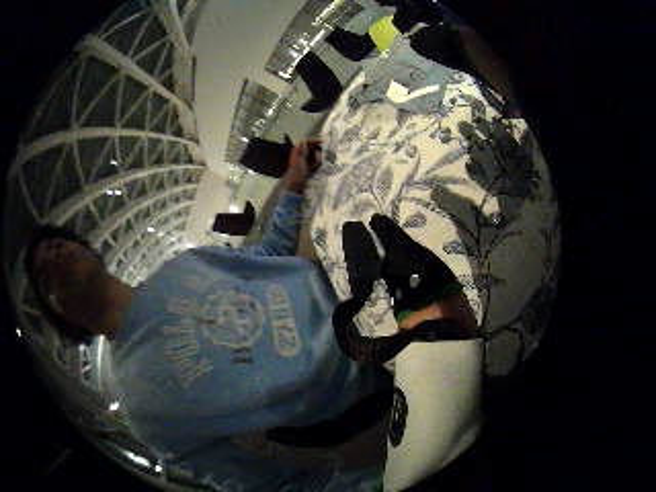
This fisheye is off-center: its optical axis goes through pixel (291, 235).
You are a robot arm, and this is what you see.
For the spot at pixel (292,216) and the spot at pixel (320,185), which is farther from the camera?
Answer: the spot at pixel (292,216)
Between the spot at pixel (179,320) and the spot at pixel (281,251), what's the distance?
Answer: ~12.4 inches
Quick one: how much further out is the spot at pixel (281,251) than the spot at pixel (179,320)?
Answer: ~10.9 inches
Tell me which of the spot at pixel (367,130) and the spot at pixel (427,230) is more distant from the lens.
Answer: the spot at pixel (367,130)
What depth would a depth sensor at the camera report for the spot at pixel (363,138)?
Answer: ~10.7 inches
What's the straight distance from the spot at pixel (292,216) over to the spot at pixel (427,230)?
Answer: ~13.5 inches
